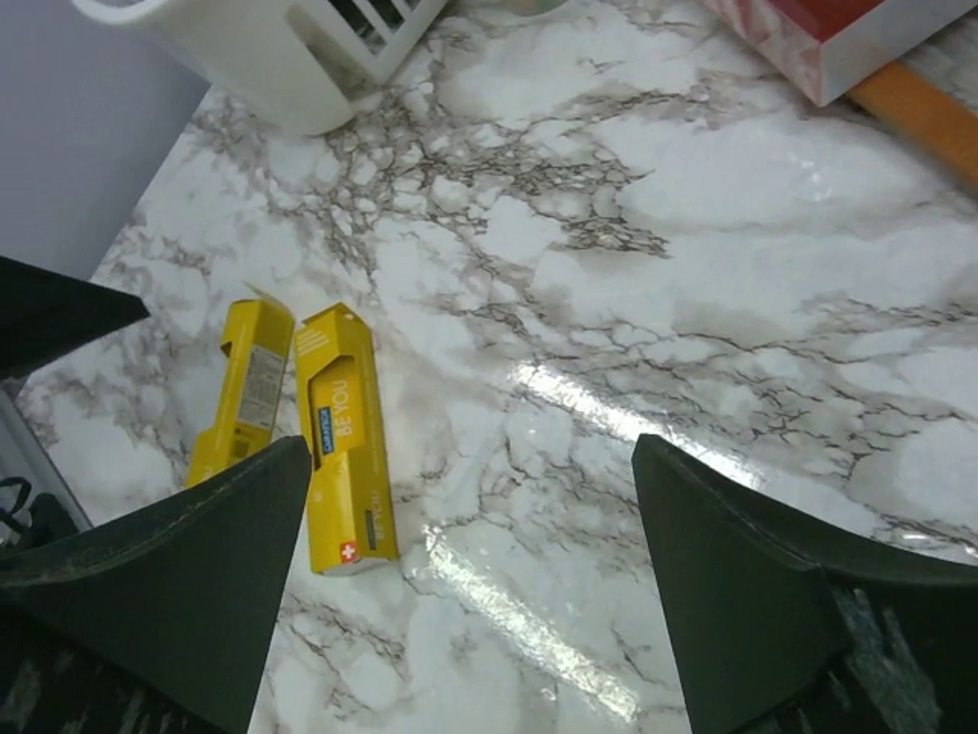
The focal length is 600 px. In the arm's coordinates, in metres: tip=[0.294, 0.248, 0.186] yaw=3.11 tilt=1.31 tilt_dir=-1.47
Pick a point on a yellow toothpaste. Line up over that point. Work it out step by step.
Yellow toothpaste: at (347, 505)
Going straight down, the gripper lands at: (640, 534)
Offset right in the picture ≈ -0.151 m
Offset up in the picture ≈ 0.022 m
Picture right, in the arm's axes = (cos(yaw), sin(yaw)) = (cos(3.11), sin(3.11)) = (-1.000, 0.032)
Picture up, in the arm's axes = (-sin(yaw), cos(yaw)) = (-0.032, -1.000)
Move = offset right × picture right + offset up × picture up = -0.151 × (-1.000, 0.032) + 0.022 × (-0.032, -1.000) = (0.150, -0.027) m
Target = tip + move = (0.294, 0.248) + (0.150, -0.027) = (0.444, 0.221) m
Distance to move = √(0.150² + (-0.027)²) = 0.152 m
Already lined up (within 0.02 m)? 0.152 ≥ 0.02, so no
